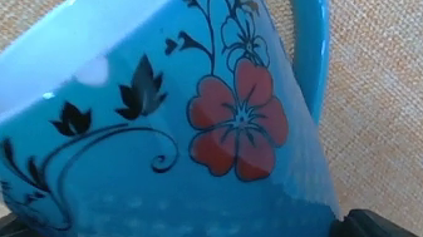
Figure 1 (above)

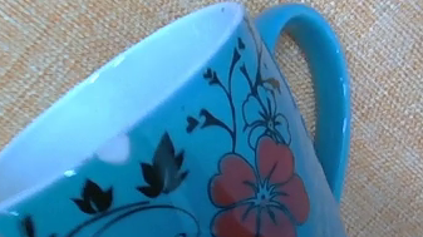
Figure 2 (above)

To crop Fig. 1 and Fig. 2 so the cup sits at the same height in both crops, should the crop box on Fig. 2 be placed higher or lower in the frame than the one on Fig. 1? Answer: Lower.
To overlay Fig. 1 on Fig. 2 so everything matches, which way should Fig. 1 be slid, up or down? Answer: Down.
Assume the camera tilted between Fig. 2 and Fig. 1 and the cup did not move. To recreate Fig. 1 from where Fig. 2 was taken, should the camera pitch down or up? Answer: Down.
